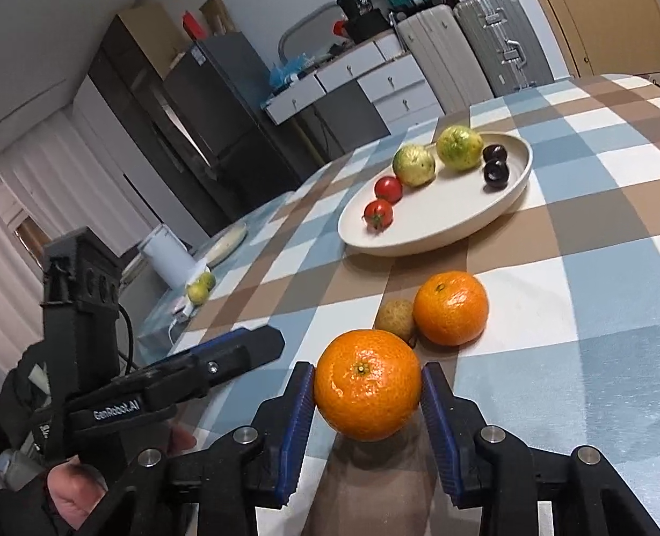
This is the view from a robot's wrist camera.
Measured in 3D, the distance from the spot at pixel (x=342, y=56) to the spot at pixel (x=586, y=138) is 1718 mm.
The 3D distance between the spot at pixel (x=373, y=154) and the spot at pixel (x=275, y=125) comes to 1760 mm.
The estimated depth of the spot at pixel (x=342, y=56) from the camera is 1580 mm.
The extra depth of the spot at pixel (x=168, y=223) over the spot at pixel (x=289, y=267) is 2802 mm.
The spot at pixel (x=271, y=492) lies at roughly 61 mm from the camera.
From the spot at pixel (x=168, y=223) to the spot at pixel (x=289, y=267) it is 3300 mm.
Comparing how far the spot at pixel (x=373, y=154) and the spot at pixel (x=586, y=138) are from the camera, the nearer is the spot at pixel (x=586, y=138).
